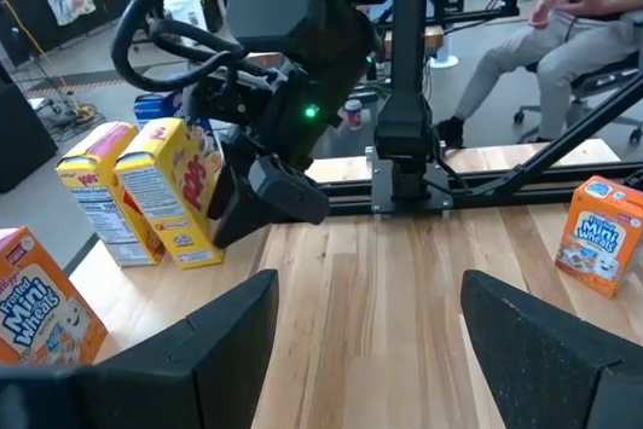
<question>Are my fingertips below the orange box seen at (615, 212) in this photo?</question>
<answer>Yes.</answer>
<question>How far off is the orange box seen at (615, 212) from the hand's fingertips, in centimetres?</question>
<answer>Close to 41.2 centimetres.</answer>
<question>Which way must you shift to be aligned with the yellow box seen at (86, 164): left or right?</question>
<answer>It's left for the yellow box seen at (86, 164).</answer>
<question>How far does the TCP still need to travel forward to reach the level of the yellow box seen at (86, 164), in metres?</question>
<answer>Roughly 0.220 metres ahead of the tips.</answer>
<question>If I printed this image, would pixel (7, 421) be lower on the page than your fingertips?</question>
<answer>Yes.</answer>
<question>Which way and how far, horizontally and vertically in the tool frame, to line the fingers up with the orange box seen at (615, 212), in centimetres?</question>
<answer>Move the gripper 28.0 centimetres right and 7.5 centimetres down.</answer>
